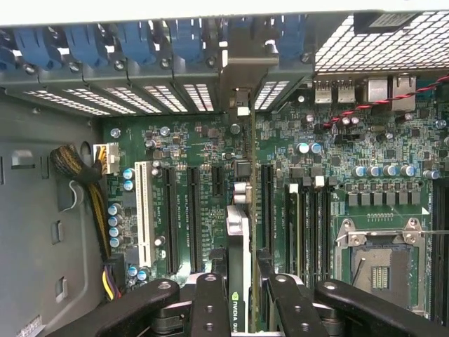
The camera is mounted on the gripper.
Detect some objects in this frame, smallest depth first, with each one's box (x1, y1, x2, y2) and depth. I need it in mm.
blue plastic clip: [117, 22, 156, 65]; 104 mm
blue plastic clip: [168, 19, 203, 62]; 105 mm
blue plastic clip: [65, 25, 108, 67]; 107 mm
blue plastic clip: [13, 27, 62, 70]; 107 mm
blue plastic clip: [274, 15, 305, 60]; 109 mm
bundled power cable: [50, 145, 110, 261]; 164 mm
white pci slot: [135, 161, 156, 267]; 219 mm
blue capacitor: [309, 143, 321, 154]; 221 mm
black pcie slot: [162, 167, 180, 274]; 223 mm
black pcie slot: [211, 165, 224, 197]; 223 mm
black memory slot: [260, 164, 274, 258]; 224 mm
black pcie slot: [187, 166, 203, 273]; 225 mm
blue capacitor: [123, 168, 135, 180]; 225 mm
blue capacitor: [123, 180, 134, 192]; 225 mm
black pcie slot: [307, 187, 321, 288]; 225 mm
black pcie slot: [431, 179, 449, 326]; 229 mm
blue capacitor: [128, 265, 138, 277]; 230 mm
black pcie slot: [321, 185, 332, 280]; 230 mm
green motherboard: [103, 89, 449, 317]; 230 mm

